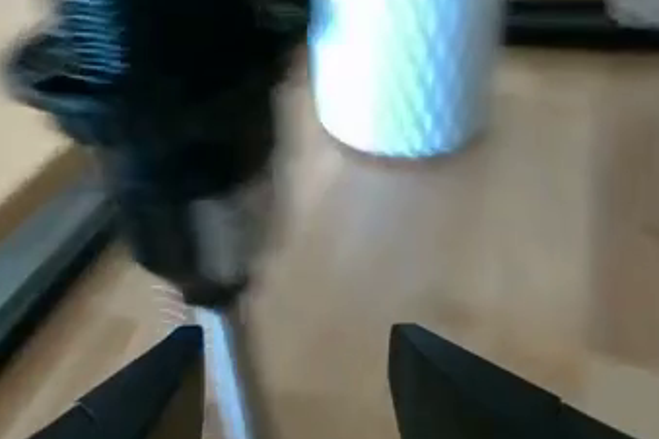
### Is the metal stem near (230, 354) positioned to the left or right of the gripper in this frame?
left

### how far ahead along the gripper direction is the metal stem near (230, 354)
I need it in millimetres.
22 millimetres

